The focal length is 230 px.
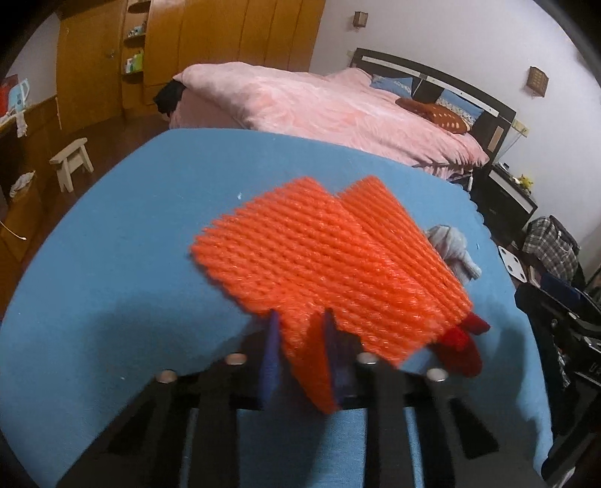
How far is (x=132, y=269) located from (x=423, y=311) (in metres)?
0.20

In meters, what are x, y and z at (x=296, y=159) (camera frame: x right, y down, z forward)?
(-0.005, -0.130, 0.291)

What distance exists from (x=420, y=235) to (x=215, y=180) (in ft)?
0.67

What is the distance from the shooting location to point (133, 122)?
5.667 ft

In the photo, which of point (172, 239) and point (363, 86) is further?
point (363, 86)

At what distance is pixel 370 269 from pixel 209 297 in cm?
10.1

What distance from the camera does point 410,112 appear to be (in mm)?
1117

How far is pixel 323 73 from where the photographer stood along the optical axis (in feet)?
8.01

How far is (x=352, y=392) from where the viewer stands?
64 millimetres

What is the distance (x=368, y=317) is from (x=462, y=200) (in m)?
0.37

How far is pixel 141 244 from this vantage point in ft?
0.50

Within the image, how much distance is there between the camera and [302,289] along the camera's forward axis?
5.27 inches

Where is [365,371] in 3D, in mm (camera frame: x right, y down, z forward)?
(23, 40, 71)

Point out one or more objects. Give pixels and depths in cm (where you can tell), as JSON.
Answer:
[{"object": "blue tabletop", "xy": [130, 262], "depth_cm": 14.0}, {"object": "grey wad", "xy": [455, 251], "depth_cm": 16.2}, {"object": "red scrap", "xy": [462, 346], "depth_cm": 12.3}, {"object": "orange net", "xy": [319, 270]}]

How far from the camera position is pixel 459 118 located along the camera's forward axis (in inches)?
48.01

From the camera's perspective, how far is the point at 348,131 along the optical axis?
51.0 cm

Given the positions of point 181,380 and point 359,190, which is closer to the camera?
point 181,380

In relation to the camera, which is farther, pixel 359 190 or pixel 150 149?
pixel 150 149
